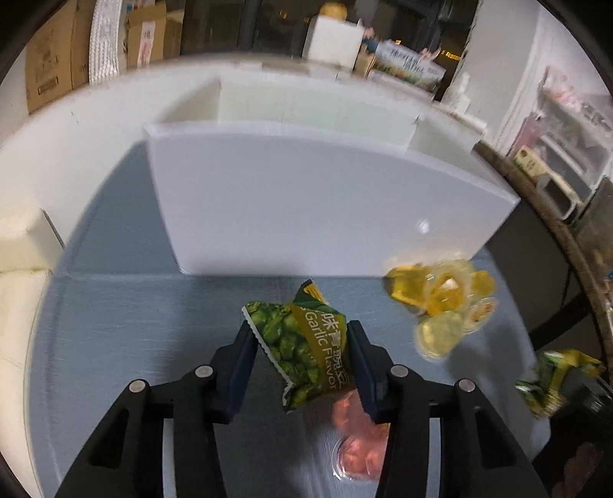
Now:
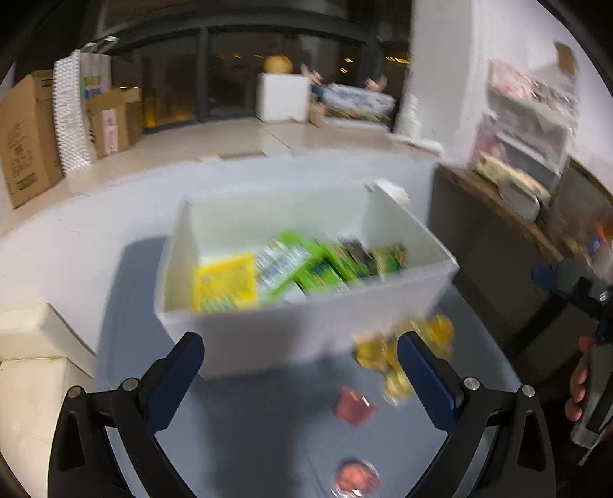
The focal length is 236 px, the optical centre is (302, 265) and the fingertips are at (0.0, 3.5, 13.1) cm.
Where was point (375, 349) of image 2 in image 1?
[414, 282]
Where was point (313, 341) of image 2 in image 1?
[337, 239]
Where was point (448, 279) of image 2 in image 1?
[508, 215]
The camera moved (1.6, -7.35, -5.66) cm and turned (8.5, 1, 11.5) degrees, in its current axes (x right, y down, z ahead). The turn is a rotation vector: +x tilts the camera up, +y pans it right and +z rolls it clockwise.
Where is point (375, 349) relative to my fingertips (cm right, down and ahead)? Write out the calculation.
Match in image 1: (414, 282)
Lens distortion: too large to triangulate
Depth ~ 24.2 cm
Right of the camera ~ 8.1 cm
Down from the camera ~ 9.3 cm
Offset = (right, down, depth) - fingertips = (8.1, 9.3, 24.2) - (0.0, 3.5, 13.1) = (8.1, 5.8, 11.1) cm
Is that point where the fingertips would close? no
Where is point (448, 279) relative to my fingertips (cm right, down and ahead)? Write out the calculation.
Match in image 1: (508, 215)
Lens distortion: too large to triangulate
Depth ~ 22.1 cm
Right of the camera ~ 15.9 cm
Down from the camera ~ 1.5 cm
Offset = (right, down, depth) - fingertips = (15.9, 1.5, 22.1) - (0.0, 3.5, 13.1) = (15.9, -2.0, 9.0) cm
Is that point where the fingertips would close? no
